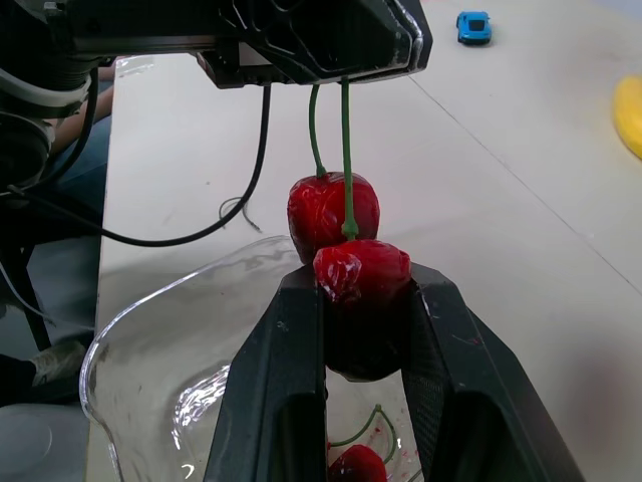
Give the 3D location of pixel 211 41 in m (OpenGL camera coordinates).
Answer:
(-0.031, 0.055, -0.108)

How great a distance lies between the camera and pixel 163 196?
0.39 metres

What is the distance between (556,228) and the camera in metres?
0.33

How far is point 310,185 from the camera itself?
97mm

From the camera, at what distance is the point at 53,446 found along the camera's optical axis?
358 millimetres

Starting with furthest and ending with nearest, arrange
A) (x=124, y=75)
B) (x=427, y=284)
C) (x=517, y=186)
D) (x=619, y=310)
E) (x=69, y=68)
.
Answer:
(x=124, y=75), (x=517, y=186), (x=619, y=310), (x=69, y=68), (x=427, y=284)

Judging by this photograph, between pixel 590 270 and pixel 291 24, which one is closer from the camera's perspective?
pixel 291 24

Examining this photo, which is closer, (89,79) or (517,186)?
(89,79)

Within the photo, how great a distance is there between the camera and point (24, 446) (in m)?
0.36

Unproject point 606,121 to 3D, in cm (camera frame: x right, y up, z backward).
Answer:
(30.7, 12.8, -41.7)

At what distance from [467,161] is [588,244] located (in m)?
0.13

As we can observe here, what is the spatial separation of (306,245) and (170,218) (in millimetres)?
306

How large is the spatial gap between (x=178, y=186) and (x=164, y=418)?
231mm

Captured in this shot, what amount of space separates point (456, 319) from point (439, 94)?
18.36 inches

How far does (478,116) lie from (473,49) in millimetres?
168

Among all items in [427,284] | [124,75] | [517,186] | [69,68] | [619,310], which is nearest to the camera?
[427,284]

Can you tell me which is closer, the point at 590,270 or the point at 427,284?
the point at 427,284

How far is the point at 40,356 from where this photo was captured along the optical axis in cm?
98.3

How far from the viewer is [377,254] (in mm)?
77

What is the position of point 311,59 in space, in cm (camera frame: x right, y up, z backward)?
(-0.2, 3.7, -8.0)

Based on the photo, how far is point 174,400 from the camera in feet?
0.85

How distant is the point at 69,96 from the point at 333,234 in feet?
0.71

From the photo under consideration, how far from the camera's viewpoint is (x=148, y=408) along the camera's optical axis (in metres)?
0.26
